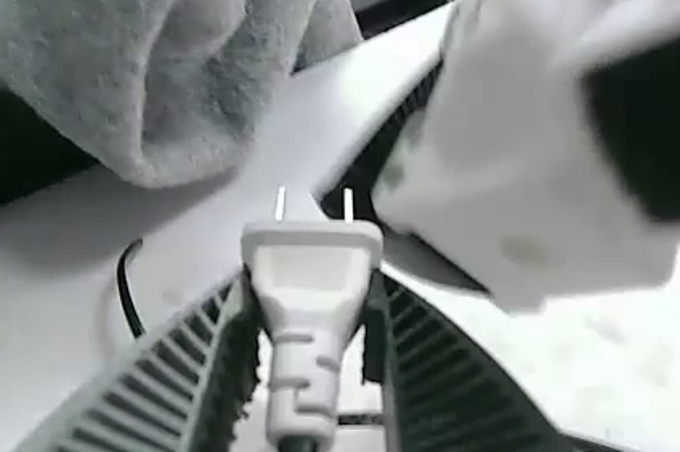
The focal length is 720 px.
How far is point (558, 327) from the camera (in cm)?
27.7
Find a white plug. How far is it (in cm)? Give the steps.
Location: (310, 268)
Opposite edges: (303, 437), (313, 221)
Apparent span = sqrt((313 - 303)^2 + (437 - 221)^2) = 216 px
Actual span: about 3.6 cm
Distance from the camera = focal length * actual span / apparent span = 720 * 3.6 / 216 = 12.0 cm
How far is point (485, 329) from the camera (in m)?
0.282
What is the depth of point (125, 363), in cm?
10.0
